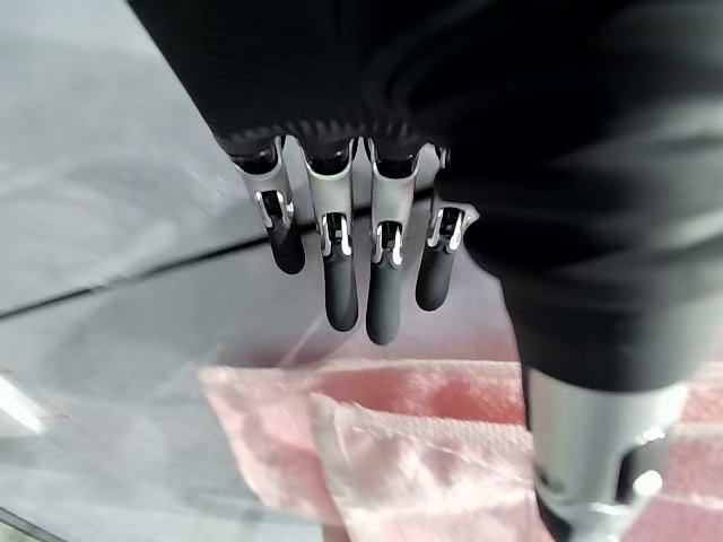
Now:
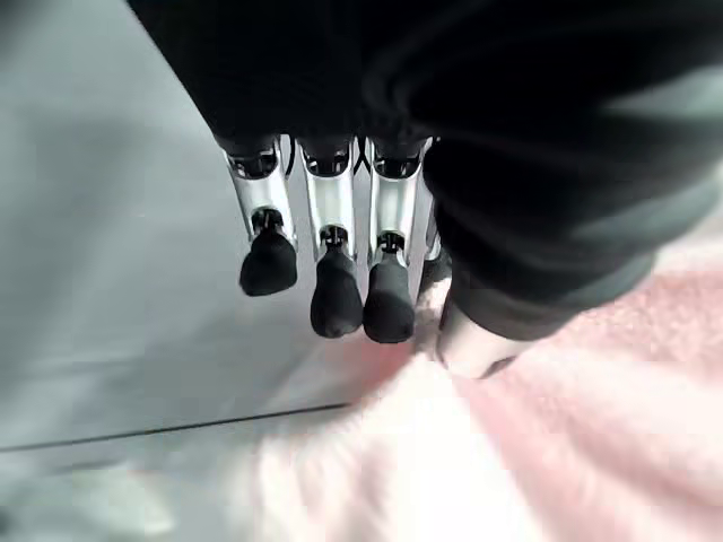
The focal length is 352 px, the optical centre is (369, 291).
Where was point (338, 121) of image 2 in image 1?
on the gripper
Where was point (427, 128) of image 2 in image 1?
on the gripper
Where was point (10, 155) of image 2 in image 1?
out of view
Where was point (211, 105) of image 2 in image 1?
on the gripper
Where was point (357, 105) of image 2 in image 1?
on the gripper
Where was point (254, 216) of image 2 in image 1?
moved
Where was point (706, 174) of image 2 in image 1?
moved
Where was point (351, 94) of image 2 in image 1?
on the gripper
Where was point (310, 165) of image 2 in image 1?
on the gripper
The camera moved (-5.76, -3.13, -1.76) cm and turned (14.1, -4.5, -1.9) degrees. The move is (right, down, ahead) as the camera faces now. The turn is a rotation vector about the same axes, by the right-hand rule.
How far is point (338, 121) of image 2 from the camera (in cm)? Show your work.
In image 1: it moves with the camera, so can't triangulate
Estimated depth ≈ 7.2 cm
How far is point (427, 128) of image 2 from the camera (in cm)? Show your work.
In image 1: it moves with the camera, so can't triangulate
Estimated depth ≈ 6.2 cm
